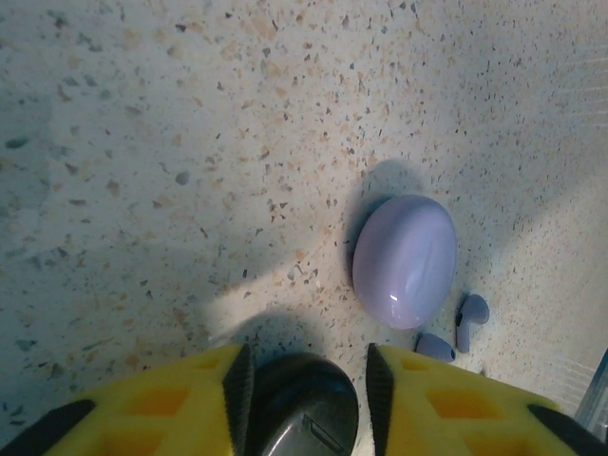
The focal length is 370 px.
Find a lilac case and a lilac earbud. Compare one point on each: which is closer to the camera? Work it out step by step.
Lilac case: at (404, 258), depth ≈ 12.1 cm
Lilac earbud: at (474, 308), depth ≈ 19.2 cm
Compare the depths: 12.1 < 19.2
Closer: lilac case
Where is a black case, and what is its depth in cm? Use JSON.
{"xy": [298, 408], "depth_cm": 9.6}
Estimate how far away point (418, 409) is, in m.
0.062
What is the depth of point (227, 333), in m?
0.102
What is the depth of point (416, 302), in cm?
13.0
